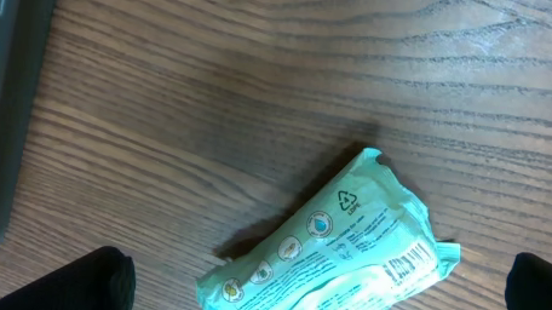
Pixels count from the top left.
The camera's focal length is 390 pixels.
What's the approach-axis offset to the green packet from the fingertips (cm)?
Answer:
7.6
With a tolerance of 5 centimetres, is the gripper pointed at the green packet? Return a boolean.
Answer:
False
To center the gripper on the barcode label, go left or right?
Answer:
right
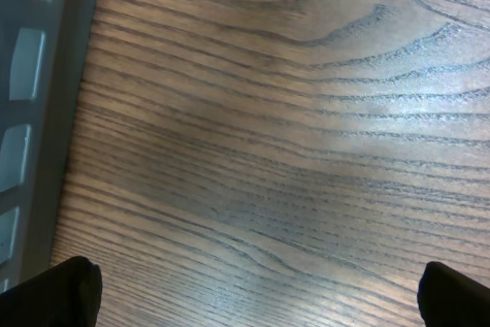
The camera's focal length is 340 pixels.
What's the approach-axis offset to the grey basket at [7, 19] from the fingertips (cm)?
Answer:
4.2
To center the gripper on the grey basket, go left or right?
Answer:
left
